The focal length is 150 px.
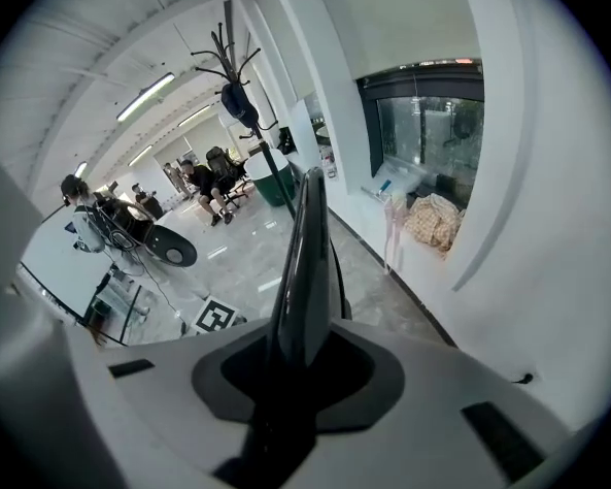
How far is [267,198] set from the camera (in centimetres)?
222.5

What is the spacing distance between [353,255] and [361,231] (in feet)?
0.679

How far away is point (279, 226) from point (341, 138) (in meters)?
1.277

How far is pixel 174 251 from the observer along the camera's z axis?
1051 millimetres

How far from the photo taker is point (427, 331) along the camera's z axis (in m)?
0.734

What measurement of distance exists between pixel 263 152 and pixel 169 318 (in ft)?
6.617

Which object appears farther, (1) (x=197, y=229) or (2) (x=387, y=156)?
(1) (x=197, y=229)

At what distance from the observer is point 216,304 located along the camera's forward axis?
0.244 meters

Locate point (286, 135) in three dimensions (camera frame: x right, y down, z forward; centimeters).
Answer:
(-34.9, -216.7, 270.3)

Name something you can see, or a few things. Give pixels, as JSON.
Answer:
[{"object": "backrest hoop", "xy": [306, 250]}]

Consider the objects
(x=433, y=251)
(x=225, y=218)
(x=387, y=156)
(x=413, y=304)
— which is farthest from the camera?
(x=225, y=218)

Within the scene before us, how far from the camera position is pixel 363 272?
114.6 cm

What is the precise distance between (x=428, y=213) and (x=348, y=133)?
0.661 metres

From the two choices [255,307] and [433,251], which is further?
[255,307]

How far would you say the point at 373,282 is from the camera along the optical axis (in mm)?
1071

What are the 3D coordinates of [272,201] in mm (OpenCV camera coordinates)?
(-494, -646, 2260)

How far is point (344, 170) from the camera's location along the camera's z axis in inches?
38.98

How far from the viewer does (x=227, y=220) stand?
2.496 metres
